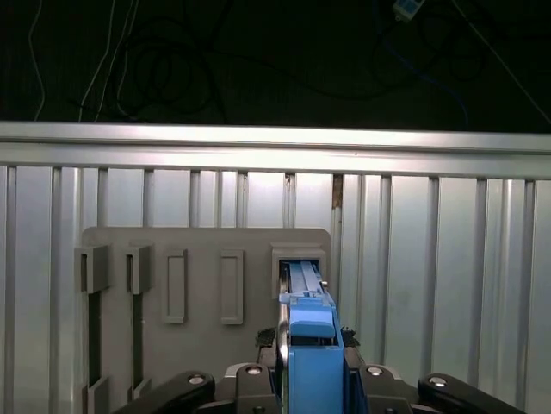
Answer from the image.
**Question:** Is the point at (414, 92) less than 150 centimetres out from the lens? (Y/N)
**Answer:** Y

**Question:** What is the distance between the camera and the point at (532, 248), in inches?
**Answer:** about 11.1 inches

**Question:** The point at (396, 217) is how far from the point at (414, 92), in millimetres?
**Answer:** about 940 millimetres

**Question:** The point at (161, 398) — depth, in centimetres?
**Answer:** about 9.3 centimetres

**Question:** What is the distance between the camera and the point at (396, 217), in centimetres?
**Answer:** about 28.4 centimetres

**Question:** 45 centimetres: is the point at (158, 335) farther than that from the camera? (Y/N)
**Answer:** N

